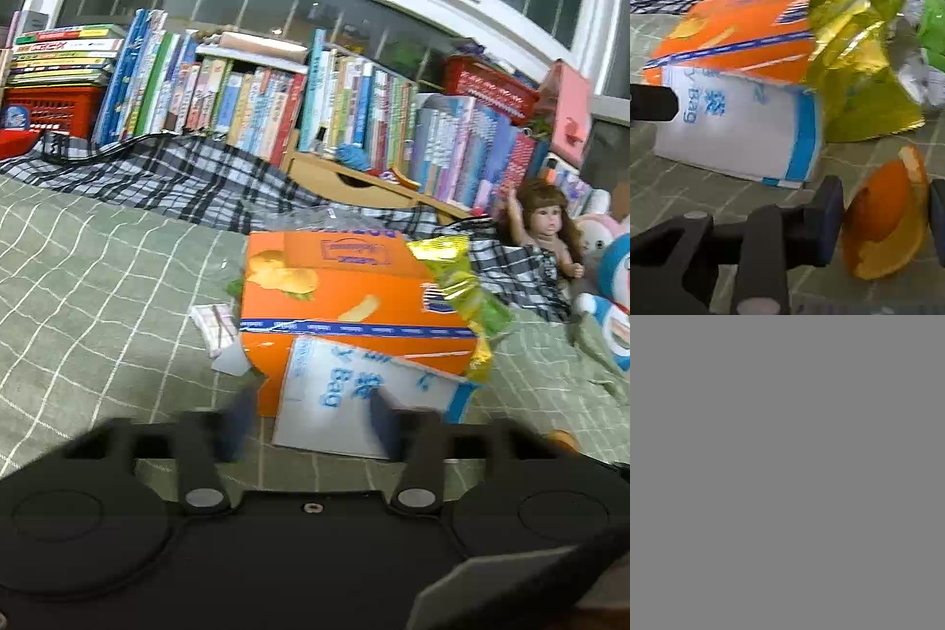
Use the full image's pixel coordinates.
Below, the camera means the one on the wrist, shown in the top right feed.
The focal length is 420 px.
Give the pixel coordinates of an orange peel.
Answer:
[883,229]

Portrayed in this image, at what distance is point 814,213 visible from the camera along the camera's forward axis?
102 mm

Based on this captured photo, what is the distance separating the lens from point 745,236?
87 mm

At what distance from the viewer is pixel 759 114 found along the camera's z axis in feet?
0.766

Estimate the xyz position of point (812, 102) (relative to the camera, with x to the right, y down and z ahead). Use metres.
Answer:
(0.013, -0.029, 0.223)

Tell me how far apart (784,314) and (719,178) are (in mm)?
186

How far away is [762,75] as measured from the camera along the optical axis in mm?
233

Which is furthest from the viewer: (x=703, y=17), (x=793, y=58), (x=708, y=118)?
(x=703, y=17)

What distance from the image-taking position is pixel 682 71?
0.855 ft

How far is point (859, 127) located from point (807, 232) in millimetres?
158

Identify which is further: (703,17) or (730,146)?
(703,17)

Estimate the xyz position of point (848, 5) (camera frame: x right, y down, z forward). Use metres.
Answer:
(0.034, -0.089, 0.236)

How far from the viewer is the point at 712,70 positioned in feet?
0.815

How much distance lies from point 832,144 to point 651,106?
112mm

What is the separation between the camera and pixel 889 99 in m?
0.233

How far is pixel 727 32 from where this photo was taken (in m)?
0.264

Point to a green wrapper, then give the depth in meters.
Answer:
[940, 33], 0.236 meters

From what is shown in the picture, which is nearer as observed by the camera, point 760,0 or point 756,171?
point 756,171

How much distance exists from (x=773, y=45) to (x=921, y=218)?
5.73 inches

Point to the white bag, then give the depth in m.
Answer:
[741, 121], 0.239 m
